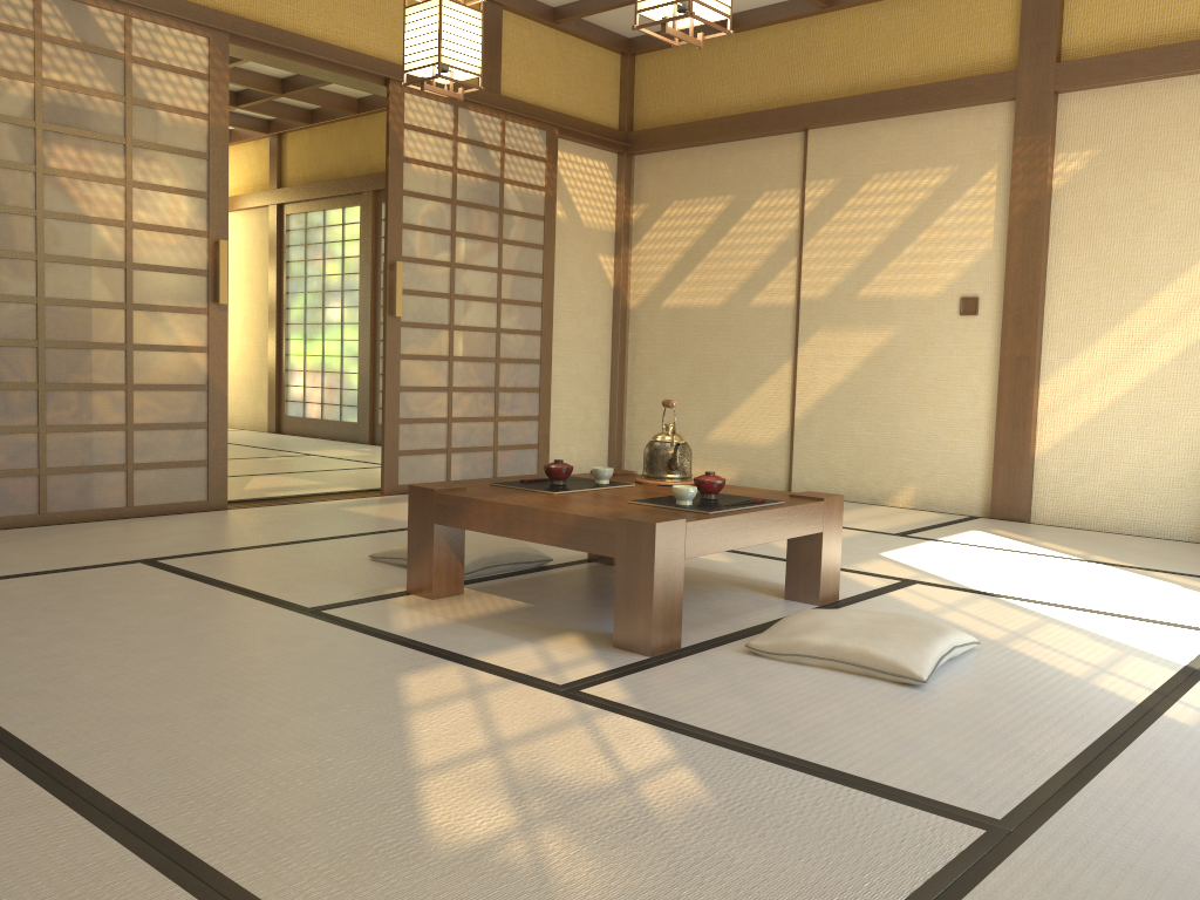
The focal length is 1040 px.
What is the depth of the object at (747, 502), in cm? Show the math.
Edges: (724, 504), (765, 500)
True span ≈ 12.5 cm
Span in pixels = √((765 − 724)² + (504 − 500)²) = 41 px
Depth = focal length × true span / span in pixels = 1040 × 12.5 / 41 = 317.1 cm
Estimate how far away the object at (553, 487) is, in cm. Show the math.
Edges: (508, 487), (631, 482)
True span ≈ 41.4 cm
Span in pixels = √((631 − 508)² + (487 − 482)²) = 123 px
Depth = focal length × true span / span in pixels = 1040 × 41.4 / 123 = 350.0 cm
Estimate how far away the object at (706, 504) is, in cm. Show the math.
Edges: (629, 501), (783, 501)
True span ≈ 46.8 cm
Span in pixels = 783 − 629 = 154 px
Depth = focal length × true span / span in pixels = 1040 × 46.8 / 154 = 316.1 cm
